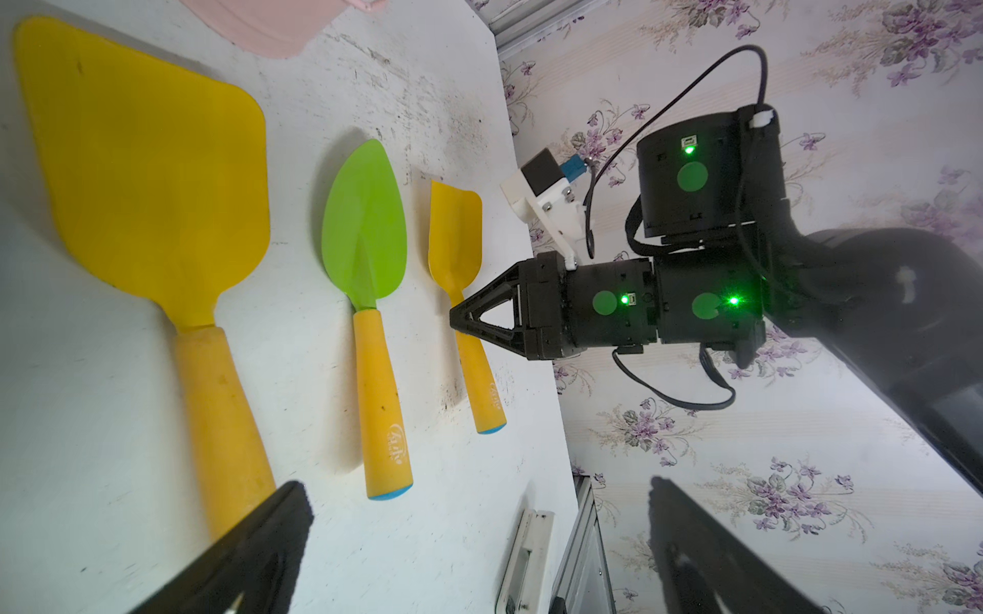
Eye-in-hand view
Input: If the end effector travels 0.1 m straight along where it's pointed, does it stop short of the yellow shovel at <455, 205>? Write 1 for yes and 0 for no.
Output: 1
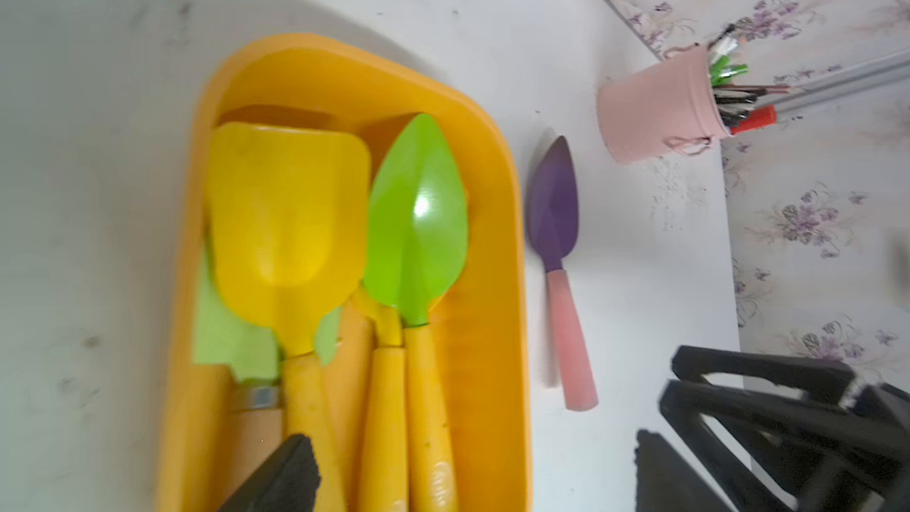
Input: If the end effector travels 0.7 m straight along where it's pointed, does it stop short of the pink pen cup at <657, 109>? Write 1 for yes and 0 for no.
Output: 0
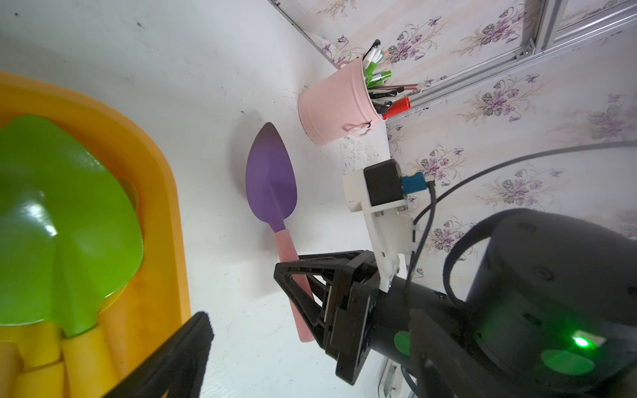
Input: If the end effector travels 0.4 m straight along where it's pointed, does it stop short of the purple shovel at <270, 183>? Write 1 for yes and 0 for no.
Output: 0
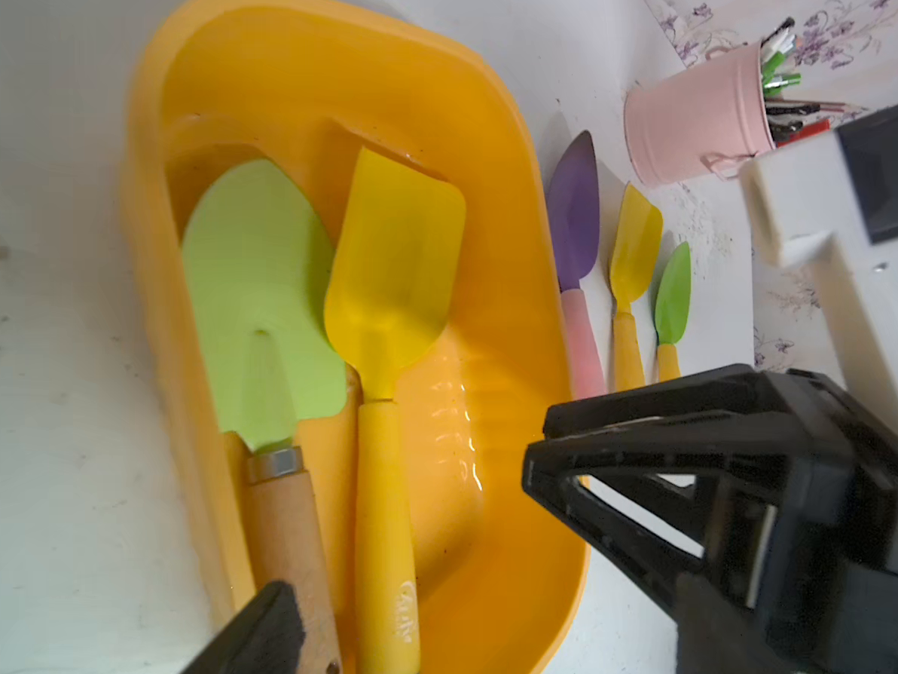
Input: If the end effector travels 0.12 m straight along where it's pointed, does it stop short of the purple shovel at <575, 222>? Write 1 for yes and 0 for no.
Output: 1
